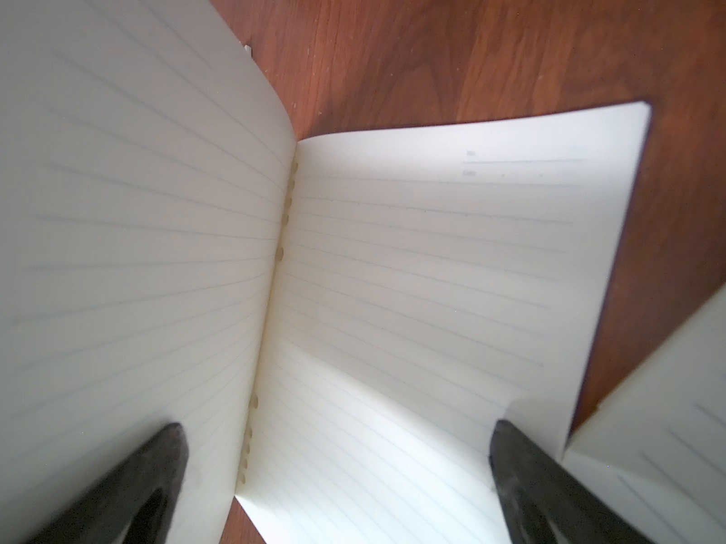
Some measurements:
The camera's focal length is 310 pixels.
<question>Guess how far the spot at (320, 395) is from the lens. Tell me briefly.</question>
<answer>Estimated at 150 millimetres.</answer>
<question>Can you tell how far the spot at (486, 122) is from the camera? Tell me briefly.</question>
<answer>It's roughly 111 millimetres from the lens.</answer>
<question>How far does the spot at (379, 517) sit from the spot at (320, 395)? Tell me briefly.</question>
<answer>About 51 millimetres apart.</answer>
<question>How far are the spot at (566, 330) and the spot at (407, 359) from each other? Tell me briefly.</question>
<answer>That's roughly 54 millimetres.</answer>
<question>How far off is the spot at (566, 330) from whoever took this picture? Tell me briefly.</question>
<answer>93 millimetres from the camera.</answer>
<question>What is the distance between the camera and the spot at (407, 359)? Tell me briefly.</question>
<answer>About 124 millimetres.</answer>
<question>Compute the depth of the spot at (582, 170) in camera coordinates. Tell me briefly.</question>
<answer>About 93 millimetres.</answer>
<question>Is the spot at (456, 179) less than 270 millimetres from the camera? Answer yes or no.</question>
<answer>Yes</answer>
